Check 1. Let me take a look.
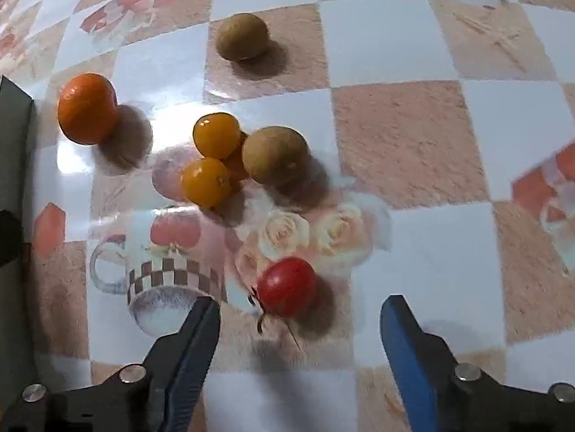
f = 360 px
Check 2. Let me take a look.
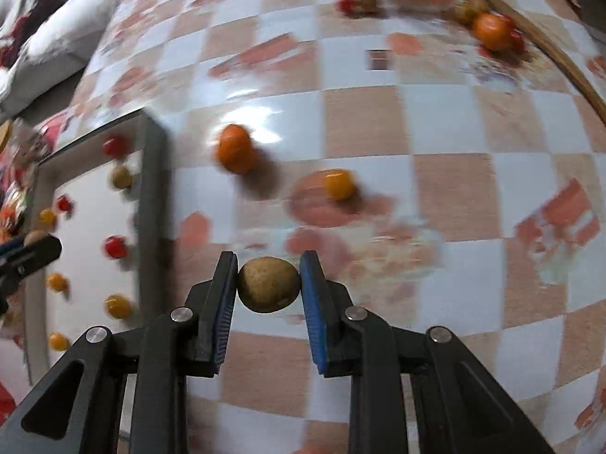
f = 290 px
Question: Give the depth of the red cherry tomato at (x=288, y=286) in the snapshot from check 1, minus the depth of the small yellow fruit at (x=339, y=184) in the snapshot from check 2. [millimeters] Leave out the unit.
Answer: -51

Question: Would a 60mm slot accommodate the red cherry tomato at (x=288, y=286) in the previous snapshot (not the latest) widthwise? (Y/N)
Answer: Y.

